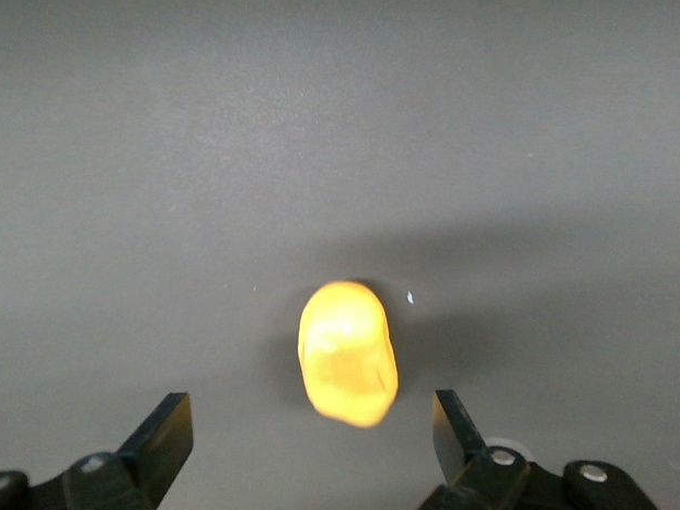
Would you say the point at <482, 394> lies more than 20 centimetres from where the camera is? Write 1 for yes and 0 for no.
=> 1
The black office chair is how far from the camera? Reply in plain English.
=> The camera can't see the black office chair from here.
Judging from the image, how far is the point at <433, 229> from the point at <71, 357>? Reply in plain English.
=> They're about 26.9 centimetres apart.
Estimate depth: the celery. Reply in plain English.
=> I can't spot any celery.
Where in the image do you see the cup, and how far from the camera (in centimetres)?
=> No cup in view, so I can't say.
